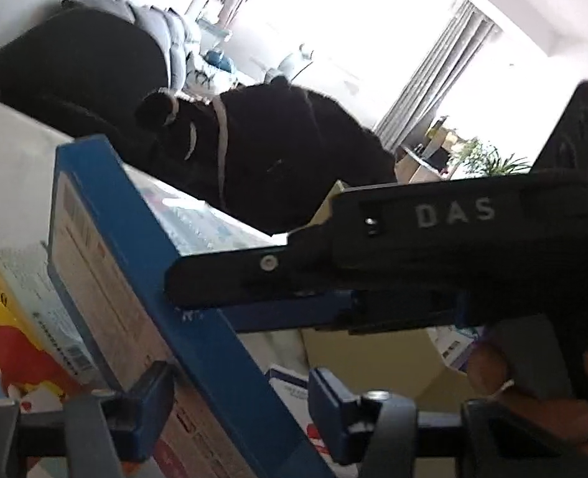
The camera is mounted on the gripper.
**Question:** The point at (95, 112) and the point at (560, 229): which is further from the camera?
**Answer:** From the camera's viewpoint, the farther of the point at (95, 112) and the point at (560, 229) is the point at (95, 112).

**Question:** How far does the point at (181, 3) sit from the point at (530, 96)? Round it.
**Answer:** In the real scene, the point at (530, 96) and the point at (181, 3) are separated by 3.0 metres, point to point.

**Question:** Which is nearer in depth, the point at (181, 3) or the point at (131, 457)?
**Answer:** Between the point at (181, 3) and the point at (131, 457), the one more in the foreground is the point at (131, 457).

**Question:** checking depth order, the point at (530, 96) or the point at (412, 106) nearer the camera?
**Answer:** Of the point at (530, 96) and the point at (412, 106), the shallower in depth is the point at (530, 96).

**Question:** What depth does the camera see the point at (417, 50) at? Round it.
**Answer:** Looking through the camera, the point at (417, 50) is about 4.4 metres away.

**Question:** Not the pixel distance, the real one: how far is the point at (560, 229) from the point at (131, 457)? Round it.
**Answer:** From the point at (560, 229) to the point at (131, 457) it is 0.1 metres.

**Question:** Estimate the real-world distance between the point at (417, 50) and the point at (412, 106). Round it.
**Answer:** The point at (417, 50) and the point at (412, 106) sit about 0.6 metres from each other.

